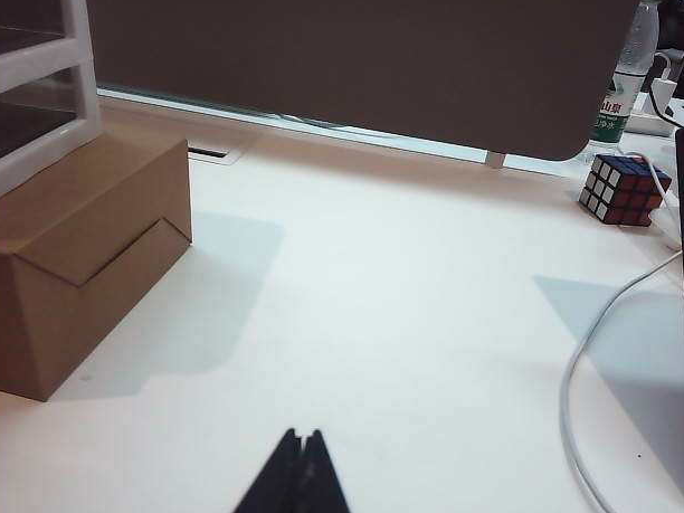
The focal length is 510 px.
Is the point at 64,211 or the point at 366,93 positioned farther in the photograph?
the point at 366,93

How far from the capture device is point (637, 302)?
0.431m

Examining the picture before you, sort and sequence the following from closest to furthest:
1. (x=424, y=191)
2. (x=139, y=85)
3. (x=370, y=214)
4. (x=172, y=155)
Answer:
(x=172, y=155) → (x=370, y=214) → (x=424, y=191) → (x=139, y=85)

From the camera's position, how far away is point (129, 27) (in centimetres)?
64.1

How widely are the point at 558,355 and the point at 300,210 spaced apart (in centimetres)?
26.2

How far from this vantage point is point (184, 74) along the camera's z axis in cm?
66.1

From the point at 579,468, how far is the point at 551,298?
0.169 metres

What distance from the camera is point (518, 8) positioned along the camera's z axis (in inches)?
21.36

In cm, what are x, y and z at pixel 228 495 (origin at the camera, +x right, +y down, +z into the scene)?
(-5.2, 11.1, 23.8)

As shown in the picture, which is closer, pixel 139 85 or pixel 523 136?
pixel 523 136

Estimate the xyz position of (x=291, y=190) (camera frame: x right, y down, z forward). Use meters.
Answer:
(-0.053, -0.069, 0.528)

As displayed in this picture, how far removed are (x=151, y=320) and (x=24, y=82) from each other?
0.153 m

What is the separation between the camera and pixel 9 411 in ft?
0.860

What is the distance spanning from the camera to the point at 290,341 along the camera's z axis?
1.092 ft

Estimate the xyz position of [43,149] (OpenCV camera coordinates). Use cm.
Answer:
(-17.0, -6.1, 29.3)

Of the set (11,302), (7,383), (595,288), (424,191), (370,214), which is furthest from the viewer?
(424,191)

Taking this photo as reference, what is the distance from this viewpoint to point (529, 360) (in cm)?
34.8

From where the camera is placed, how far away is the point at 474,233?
0.501m

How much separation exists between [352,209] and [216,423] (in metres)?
0.283

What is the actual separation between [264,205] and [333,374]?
229mm

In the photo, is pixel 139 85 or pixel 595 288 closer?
pixel 595 288

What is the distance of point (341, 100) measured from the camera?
634 millimetres

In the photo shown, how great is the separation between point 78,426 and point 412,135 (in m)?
0.503
